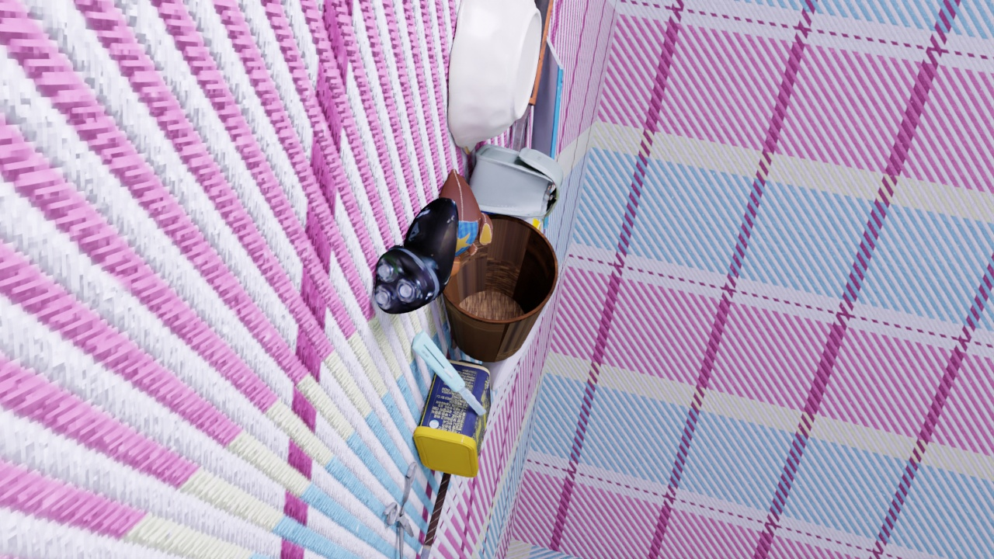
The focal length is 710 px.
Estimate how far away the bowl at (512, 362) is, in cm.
99.4
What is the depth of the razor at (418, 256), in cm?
61.8
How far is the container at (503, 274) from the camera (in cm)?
84.3
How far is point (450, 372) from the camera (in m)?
0.795
